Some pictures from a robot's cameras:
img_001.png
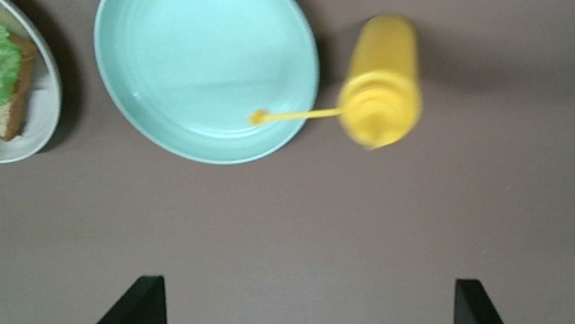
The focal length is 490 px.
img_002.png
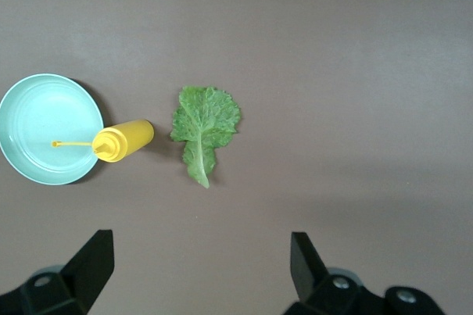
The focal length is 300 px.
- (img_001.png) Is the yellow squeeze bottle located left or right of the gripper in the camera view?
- Right.
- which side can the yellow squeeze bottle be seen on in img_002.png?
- Left.
